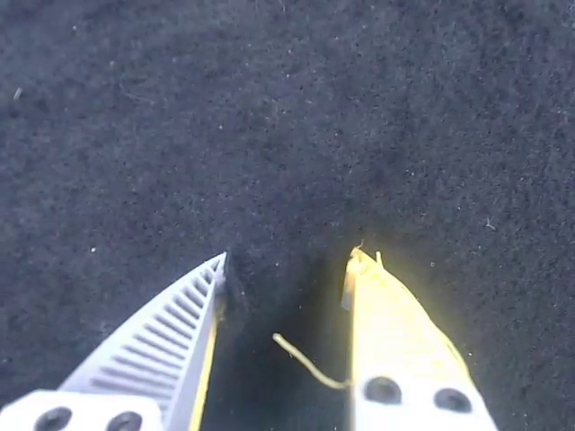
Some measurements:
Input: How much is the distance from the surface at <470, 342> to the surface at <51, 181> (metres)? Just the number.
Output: 0.139
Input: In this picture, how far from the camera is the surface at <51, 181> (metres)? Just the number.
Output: 0.115
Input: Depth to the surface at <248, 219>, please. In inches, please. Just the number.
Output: 5.0
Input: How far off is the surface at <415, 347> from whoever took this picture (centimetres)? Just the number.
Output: 8.7
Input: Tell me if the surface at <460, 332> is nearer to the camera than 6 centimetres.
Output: no
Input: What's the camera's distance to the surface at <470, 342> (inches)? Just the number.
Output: 5.4
